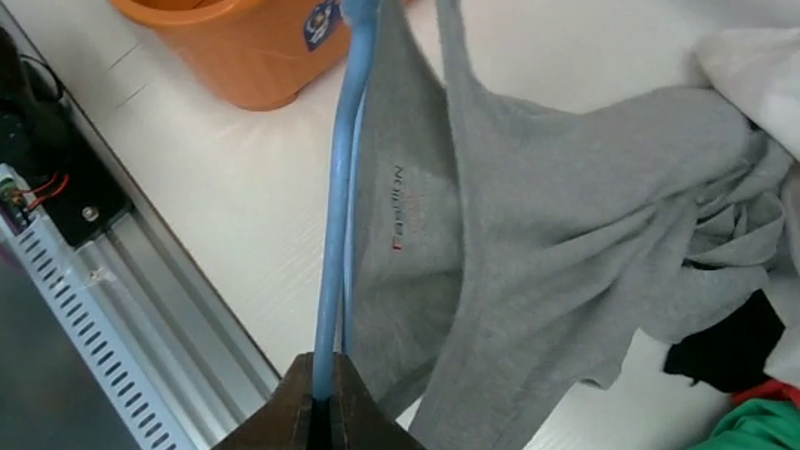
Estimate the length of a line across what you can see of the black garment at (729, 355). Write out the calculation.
Real span: about 4.7 cm
Opposite edges: (711, 326), (749, 386)
Span in the image = sqrt((749 - 711)^2 + (386 - 326)^2) = 71 px
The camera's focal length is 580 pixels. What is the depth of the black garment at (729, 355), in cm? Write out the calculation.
Distance = focal length * real span / span in the image = 580 * 4.7 / 71 = 38.4 cm
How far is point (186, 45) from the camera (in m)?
0.396
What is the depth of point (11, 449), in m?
0.508
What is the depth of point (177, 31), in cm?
36.8
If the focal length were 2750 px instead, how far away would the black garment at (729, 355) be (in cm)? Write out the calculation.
Distance = focal length * real span / span in the image = 2750 * 4.7 / 71 = 182.0 cm
